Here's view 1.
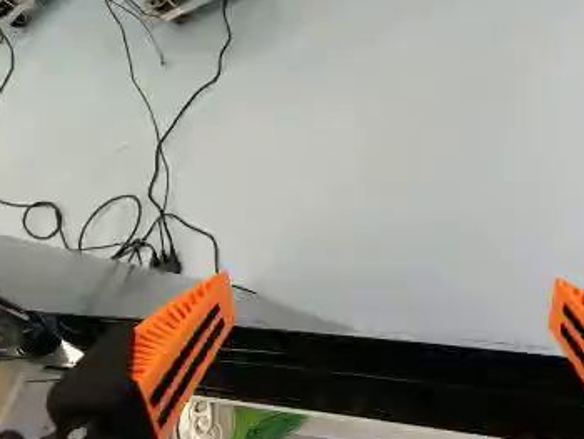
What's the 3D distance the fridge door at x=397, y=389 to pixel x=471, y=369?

0.04 meters

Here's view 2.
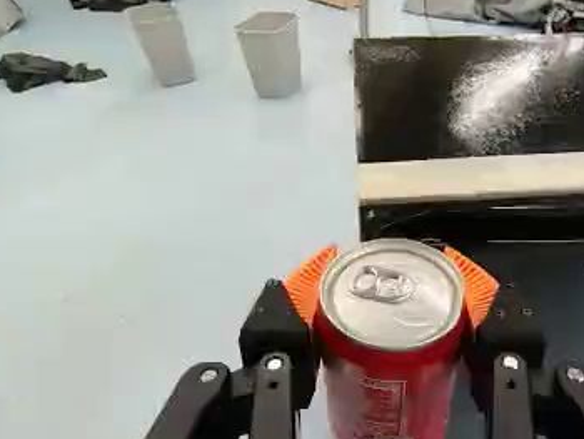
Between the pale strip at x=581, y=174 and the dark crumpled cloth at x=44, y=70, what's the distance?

3.03 meters

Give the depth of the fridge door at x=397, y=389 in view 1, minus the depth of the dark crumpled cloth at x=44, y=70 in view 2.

-2.49 meters

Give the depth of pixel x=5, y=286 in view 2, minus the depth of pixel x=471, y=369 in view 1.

1.29 meters

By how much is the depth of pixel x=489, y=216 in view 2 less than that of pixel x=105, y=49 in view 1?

1.54 meters

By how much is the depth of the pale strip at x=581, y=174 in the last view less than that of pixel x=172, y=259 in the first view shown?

1.07 meters

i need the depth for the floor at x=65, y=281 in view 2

1.46 meters

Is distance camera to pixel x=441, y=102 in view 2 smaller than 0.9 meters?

Yes

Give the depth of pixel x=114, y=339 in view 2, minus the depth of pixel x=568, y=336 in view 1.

1.11 meters

